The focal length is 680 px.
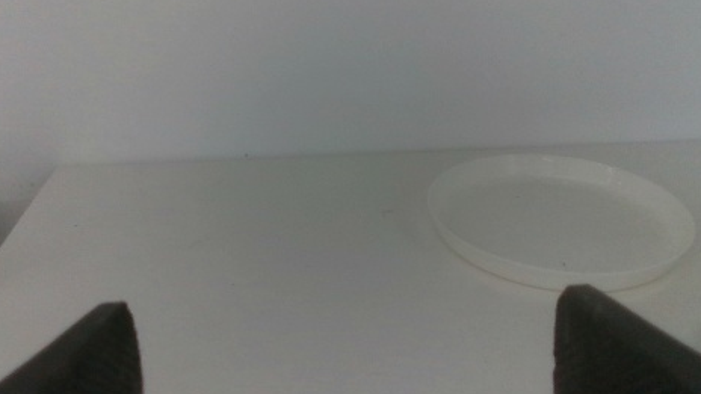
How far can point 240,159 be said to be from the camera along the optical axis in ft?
2.184

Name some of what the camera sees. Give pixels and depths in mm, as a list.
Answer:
- white bowl [561,216]: 545 mm

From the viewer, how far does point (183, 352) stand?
1.329 feet

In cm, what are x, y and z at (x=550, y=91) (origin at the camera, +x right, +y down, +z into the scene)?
(19.0, -10.1, 65.3)

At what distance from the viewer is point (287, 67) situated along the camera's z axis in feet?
2.046

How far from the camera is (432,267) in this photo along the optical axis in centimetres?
48.8

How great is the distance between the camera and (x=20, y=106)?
62.3cm

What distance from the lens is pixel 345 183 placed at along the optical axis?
0.616 meters

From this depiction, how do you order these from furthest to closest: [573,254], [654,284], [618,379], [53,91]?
[53,91]
[573,254]
[654,284]
[618,379]

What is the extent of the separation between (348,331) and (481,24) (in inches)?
12.99

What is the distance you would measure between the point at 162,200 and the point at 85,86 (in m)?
0.135

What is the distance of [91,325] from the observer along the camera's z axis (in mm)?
104

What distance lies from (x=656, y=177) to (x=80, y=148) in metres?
0.529

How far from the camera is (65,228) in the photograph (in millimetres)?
540

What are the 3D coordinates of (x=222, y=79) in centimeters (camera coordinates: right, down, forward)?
(-11.8, -10.9, 62.4)

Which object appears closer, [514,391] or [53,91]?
[514,391]

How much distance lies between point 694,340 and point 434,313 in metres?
0.150

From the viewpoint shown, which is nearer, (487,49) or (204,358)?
(204,358)
